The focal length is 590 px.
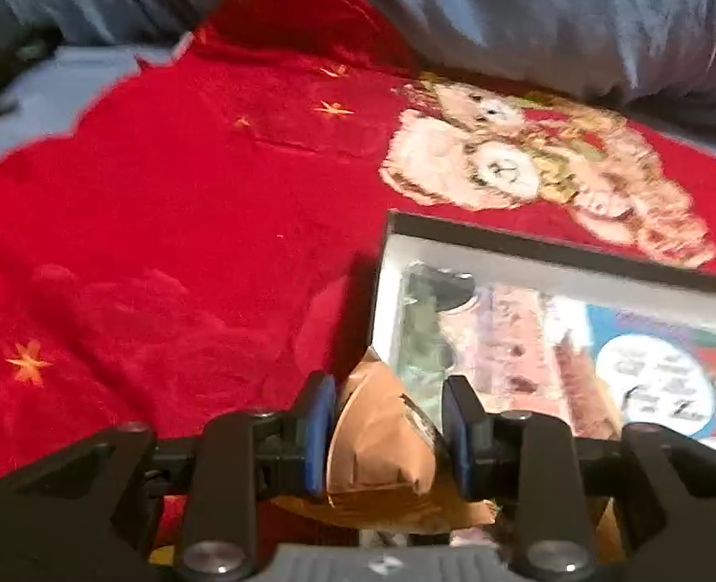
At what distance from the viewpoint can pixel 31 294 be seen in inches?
9.52

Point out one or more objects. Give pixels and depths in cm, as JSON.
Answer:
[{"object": "tan snack packet", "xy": [372, 453], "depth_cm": 12.1}]

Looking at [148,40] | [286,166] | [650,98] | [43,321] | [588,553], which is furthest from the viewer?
[650,98]

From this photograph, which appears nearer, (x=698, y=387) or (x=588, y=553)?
(x=588, y=553)

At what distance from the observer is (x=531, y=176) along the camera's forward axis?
17.85 inches

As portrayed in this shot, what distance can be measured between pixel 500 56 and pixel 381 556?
0.595 meters

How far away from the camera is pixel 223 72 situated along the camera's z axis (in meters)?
0.484

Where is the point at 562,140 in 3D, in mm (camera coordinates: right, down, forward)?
(199, -145, 537)

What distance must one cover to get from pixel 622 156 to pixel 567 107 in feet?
0.326

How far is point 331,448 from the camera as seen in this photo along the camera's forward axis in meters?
0.125

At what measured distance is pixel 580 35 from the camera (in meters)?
0.530

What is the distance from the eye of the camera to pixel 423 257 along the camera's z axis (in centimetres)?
32.3

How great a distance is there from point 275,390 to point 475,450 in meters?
0.145

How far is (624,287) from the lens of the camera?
326mm

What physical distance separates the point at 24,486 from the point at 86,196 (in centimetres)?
26.1

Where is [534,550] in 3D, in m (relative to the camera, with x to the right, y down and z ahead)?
(0.021, 0.032, 0.063)

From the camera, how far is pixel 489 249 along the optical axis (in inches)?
12.67

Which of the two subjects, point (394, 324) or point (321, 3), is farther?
point (321, 3)
